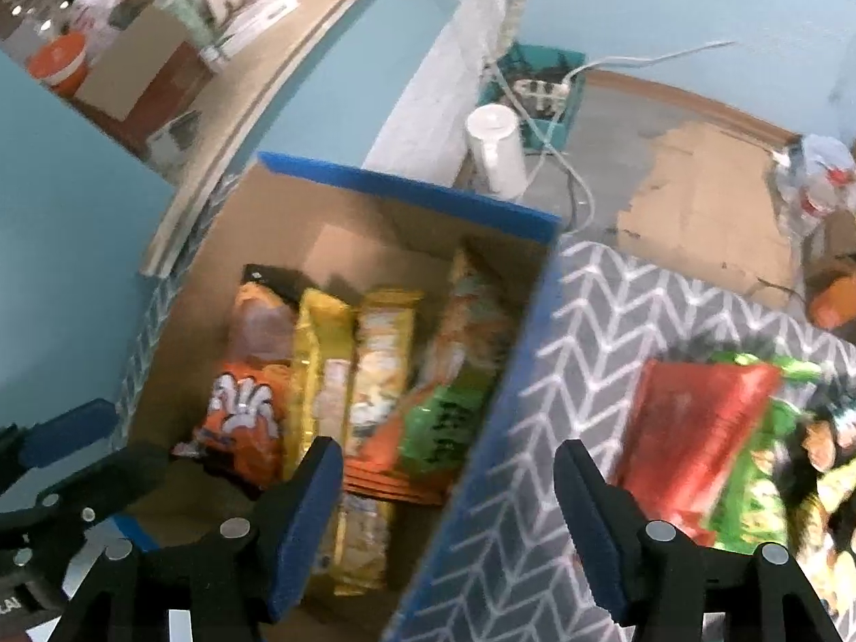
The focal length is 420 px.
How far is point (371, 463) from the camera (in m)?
0.237
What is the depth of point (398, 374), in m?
0.281
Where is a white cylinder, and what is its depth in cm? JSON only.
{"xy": [492, 127], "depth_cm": 89.1}
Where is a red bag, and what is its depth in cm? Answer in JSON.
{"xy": [692, 413], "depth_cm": 21.4}
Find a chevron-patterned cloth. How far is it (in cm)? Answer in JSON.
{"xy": [499, 640], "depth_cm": 24.6}
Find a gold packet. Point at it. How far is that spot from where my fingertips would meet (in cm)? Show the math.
Where the fingertips would meet: at (449, 458), depth ≈ 12.9 cm
Gold packet: at (386, 315), depth ≈ 29.4 cm
Ahead = object depth - fingertip depth = 29.4 - 12.9 = 16.5 cm
Right of the fingertips ≈ -4.3 cm
Down from the fingertips ≈ -5.5 cm
Distance = √(ahead² + right² + down²) = √(16.5² + (-4.3)² + (-5.5)²) = 17.9 cm
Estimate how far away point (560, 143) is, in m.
1.079
